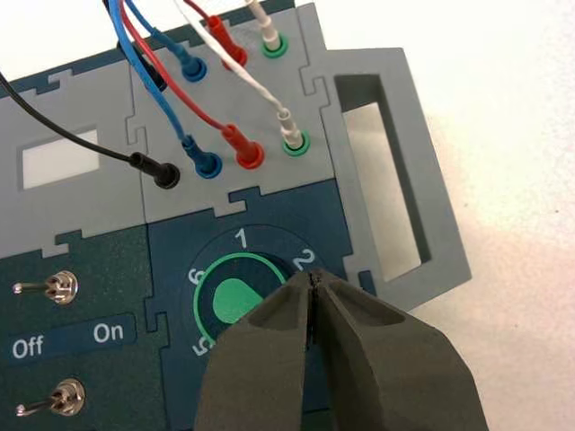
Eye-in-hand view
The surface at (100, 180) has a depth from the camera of 203 millimeters.
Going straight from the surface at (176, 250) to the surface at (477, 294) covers 182 millimeters.
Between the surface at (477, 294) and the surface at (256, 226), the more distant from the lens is the surface at (477, 294).
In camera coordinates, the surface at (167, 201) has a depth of 193 millimeters.
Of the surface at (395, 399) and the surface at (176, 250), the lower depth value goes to the surface at (395, 399).
